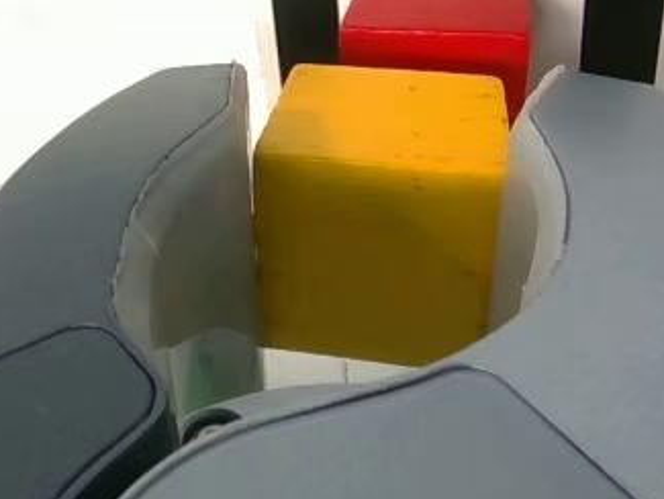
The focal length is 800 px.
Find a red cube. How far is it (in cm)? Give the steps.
Pixel: (413, 21)
Edge pixels: (339, 43), (529, 47)
Span in pixels = √((529 - 339)² + (47 - 43)²) = 190 px
True span ≈ 4.0 cm
Distance from the camera = focal length · true span / span in pixels = 800 · 4.0 / 190 = 16.8 cm
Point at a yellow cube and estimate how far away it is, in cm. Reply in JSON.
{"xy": [391, 246], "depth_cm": 11.9}
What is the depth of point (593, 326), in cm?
6.6
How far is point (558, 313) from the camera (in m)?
0.067
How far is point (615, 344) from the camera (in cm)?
6.4
